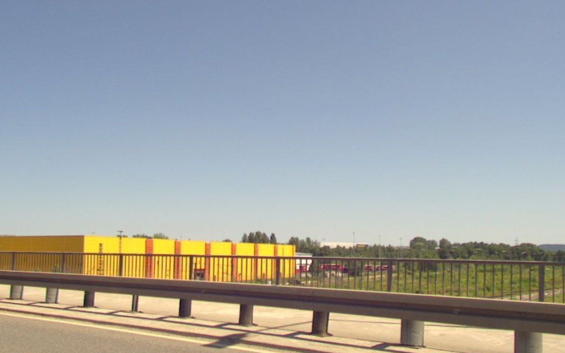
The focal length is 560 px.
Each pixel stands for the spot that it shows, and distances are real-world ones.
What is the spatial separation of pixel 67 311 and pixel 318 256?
4.85 metres

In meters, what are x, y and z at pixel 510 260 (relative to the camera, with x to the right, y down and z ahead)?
(3.52, 1.28, 8.82)

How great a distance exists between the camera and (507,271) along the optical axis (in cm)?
891

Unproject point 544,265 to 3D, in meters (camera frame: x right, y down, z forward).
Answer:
(3.92, 1.31, 8.55)

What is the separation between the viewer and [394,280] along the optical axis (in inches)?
393

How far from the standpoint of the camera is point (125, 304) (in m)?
11.0

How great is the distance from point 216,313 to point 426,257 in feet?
12.3

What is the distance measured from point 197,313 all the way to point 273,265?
7.62 ft

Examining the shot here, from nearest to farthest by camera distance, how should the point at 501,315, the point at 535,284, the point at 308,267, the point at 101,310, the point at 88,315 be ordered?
the point at 501,315
the point at 535,284
the point at 88,315
the point at 101,310
the point at 308,267

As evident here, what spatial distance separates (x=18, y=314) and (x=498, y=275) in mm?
8507

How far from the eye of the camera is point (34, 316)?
9.78 m

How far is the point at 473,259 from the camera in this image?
9128 mm

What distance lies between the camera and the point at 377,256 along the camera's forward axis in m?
10.1

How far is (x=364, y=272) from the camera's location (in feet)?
33.9

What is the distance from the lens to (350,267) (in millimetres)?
10483

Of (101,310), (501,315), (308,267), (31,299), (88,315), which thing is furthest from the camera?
(31,299)

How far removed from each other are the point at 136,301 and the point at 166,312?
6.74 ft

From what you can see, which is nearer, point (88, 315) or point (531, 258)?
point (531, 258)

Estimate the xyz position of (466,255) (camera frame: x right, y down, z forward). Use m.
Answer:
(2.95, 1.26, 9.12)

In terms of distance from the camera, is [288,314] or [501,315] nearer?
[501,315]

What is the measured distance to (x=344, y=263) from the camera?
10.6 m

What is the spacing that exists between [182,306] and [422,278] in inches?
180
